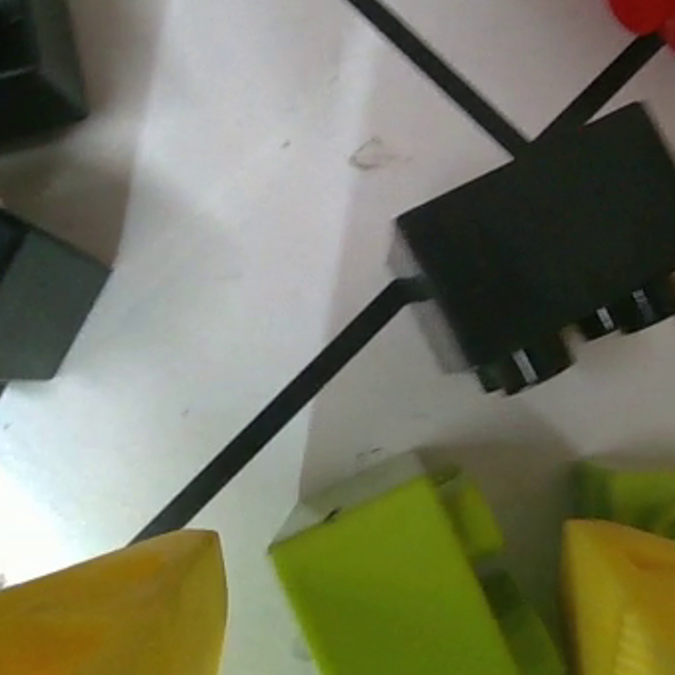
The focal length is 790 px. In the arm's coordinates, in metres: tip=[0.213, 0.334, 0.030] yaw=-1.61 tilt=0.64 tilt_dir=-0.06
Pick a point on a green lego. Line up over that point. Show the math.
Green lego: pixel (431, 648)
Where the gripper would land: (387, 567)
Error right in the image: about 0.004 m
Error up in the image: about -0.007 m
Image right, in the arm's axes = (cos(yaw), sin(yaw)) = (cos(-1.61), sin(-1.61)) = (-0.039, -0.999)
Image up, in the arm's axes = (-sin(yaw), cos(yaw)) = (0.999, -0.039)
Move = error right * image right + error up * image up = 0.004 * (-0.039, -0.999) + (-0.007) * (0.999, -0.039) = (-0.007, -0.004) m
New position = tip + move = (0.213, 0.334) + (-0.007, -0.004) = (0.206, 0.330) m
Length of the move = sqrt((-0.007)^2 + (-0.004)^2) = 0.008 m
Lined up before moving (within 0.02 m)? 0.008 < 0.02, so yes
